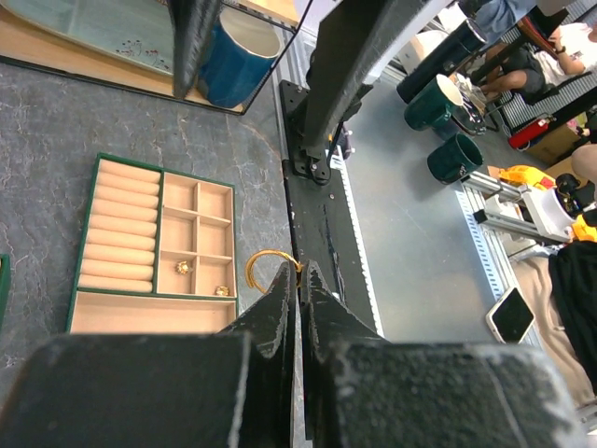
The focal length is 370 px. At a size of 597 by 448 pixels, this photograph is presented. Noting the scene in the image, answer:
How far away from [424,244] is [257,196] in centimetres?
34.1

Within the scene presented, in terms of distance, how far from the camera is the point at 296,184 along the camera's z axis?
555mm

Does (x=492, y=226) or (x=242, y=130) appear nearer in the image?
(x=242, y=130)

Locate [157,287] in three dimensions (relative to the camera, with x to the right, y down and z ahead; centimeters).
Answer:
(-14.1, 5.9, 35.1)

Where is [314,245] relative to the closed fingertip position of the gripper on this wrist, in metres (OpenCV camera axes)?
(0.017, 0.009, 0.371)

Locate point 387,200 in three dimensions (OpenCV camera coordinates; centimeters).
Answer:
(15.3, -4.6, 67.1)

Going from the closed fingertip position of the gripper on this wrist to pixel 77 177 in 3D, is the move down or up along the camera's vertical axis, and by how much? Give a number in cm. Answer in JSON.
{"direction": "up", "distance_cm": 6.8}

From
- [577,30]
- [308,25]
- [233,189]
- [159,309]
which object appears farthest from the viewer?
[577,30]

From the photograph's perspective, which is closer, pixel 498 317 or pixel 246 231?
pixel 246 231

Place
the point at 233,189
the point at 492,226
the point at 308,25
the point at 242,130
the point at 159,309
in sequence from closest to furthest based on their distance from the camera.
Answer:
the point at 159,309, the point at 233,189, the point at 242,130, the point at 308,25, the point at 492,226

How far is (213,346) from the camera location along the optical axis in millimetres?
34

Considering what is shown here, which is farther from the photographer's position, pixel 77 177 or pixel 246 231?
pixel 246 231

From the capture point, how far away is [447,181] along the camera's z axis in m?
0.803

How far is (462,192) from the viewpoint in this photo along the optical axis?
0.851 meters

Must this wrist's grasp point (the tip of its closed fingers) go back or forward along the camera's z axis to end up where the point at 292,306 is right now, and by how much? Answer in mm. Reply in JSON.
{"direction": "back", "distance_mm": 47}

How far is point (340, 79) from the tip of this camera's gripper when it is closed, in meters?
0.086

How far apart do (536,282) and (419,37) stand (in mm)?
728

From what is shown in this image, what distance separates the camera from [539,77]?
3238mm

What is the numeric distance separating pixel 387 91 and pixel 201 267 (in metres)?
0.669

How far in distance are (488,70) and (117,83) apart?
3.823m

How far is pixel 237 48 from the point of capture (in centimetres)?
42.2

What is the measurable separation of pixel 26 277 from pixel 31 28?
28.0cm

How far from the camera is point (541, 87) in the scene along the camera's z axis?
3.300 meters

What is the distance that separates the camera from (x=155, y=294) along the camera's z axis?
34.6 centimetres

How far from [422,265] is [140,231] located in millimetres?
466

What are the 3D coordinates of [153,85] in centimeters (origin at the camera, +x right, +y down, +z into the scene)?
(-19.6, -18.2, 47.4)

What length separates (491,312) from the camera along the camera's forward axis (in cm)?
68.2
